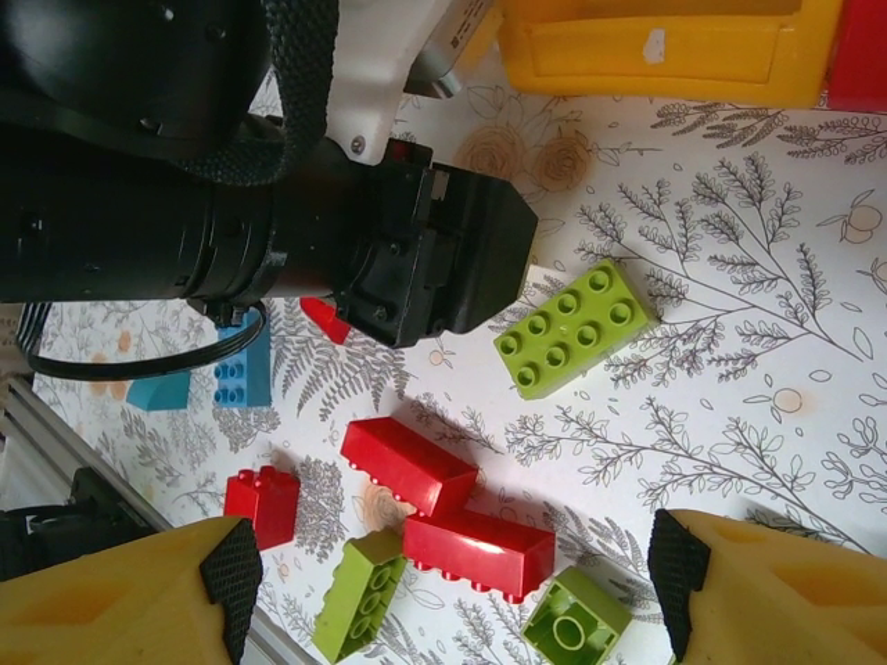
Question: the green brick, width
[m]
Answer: 0.034

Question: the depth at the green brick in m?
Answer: 0.225

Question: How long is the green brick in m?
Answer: 0.063

